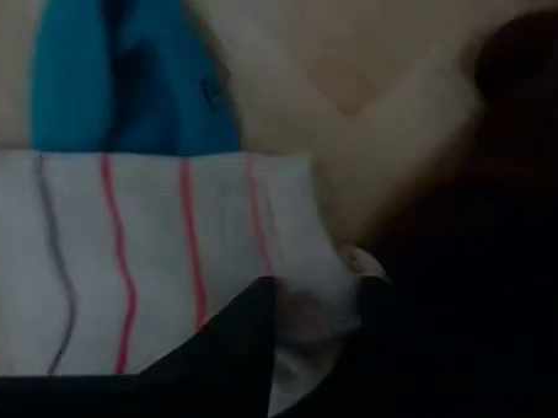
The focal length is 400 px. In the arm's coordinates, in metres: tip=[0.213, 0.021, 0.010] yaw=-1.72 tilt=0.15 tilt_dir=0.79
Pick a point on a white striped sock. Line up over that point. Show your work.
White striped sock: at (314, 312)
Spot straight below the gripper: (319, 291)
Gap right in the picture ≈ 0.000 m
Gap up in the picture ≈ -0.004 m
Picture right, in the arm's axes = (cos(yaw), sin(yaw)) = (cos(-1.72), sin(-1.72)) = (-0.149, -0.989)
Picture up, in the arm's axes = (-sin(yaw), cos(yaw)) = (0.989, -0.149)
Move = gap right · picture right + gap up · picture up = 0.000 · (-0.149, -0.989) + (-0.004) · (0.989, -0.149) = (-0.004, 0.001) m
New position = tip + move = (0.213, 0.021) + (-0.004, 0.001) = (0.209, 0.022) m
Distance to move = √((-0.004)² + 0.001²) = 0.004 m
Lined up already (within 0.02 m)? 0.004 < 0.02, so yes
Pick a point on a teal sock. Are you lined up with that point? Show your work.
Teal sock: at (130, 85)
Spot straight below the gripper: (319, 291)
Gap right in the picture ≈ -0.050 m
Gap up in the picture ≈ 0.054 m
Picture right, in the arm's axes = (cos(yaw), sin(yaw)) = (cos(-1.72), sin(-1.72)) = (-0.149, -0.989)
Picture up, in the arm's axes = (-sin(yaw), cos(yaw)) = (0.989, -0.149)
Move = gap right · picture right + gap up · picture up = -0.050 · (-0.149, -0.989) + 0.054 · (0.989, -0.149) = (0.061, 0.041) m
New position = tip + move = (0.213, 0.021) + (0.061, 0.041) = (0.274, 0.062) m
Distance to move = √(0.061² + 0.041²) = 0.073 m
Lined up (within 0.02 m)? 0.073 ≥ 0.02, so no
